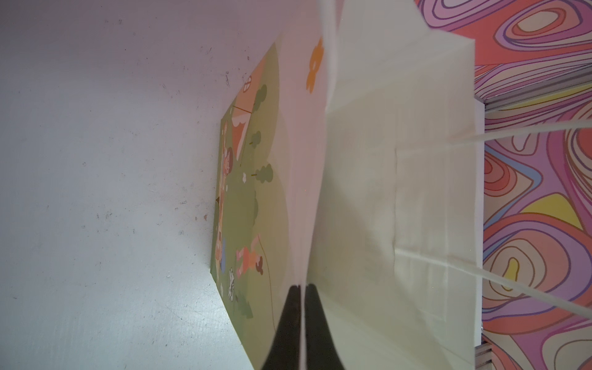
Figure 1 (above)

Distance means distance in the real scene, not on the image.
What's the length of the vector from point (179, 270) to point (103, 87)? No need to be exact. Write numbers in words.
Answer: twenty-four centimetres
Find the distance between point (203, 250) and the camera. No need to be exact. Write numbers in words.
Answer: thirty centimetres
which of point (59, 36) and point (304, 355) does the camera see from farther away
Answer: point (59, 36)
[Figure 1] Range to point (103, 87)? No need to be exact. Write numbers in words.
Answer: twenty-six centimetres
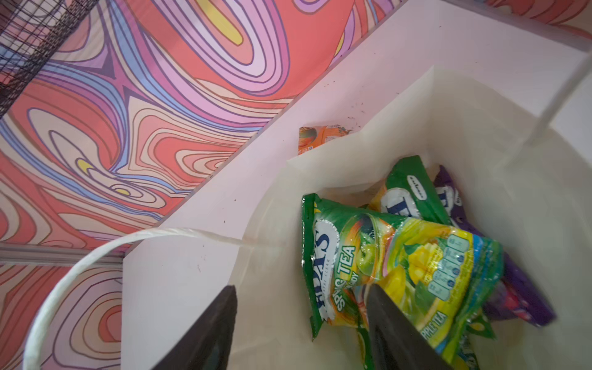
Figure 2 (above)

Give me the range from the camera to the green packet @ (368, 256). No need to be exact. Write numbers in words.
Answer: seventeen centimetres
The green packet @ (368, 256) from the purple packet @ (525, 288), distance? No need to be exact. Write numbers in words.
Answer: ten centimetres
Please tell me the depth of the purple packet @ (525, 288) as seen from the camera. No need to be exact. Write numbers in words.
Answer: fourteen centimetres
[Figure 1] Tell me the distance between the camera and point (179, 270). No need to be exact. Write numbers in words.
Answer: twenty-eight centimetres
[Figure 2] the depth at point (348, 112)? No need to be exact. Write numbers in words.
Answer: forty-seven centimetres
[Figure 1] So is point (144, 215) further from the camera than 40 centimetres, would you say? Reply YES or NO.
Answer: NO
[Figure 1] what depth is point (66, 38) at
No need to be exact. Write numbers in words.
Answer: twenty-four centimetres
